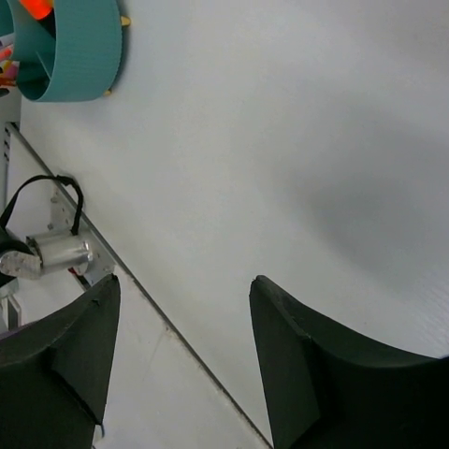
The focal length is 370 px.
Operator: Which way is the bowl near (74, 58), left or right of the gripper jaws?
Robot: left
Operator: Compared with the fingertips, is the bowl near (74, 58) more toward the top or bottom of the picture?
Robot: top
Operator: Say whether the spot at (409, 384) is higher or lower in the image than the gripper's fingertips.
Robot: lower
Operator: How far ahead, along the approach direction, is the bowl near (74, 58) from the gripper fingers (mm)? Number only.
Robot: 306
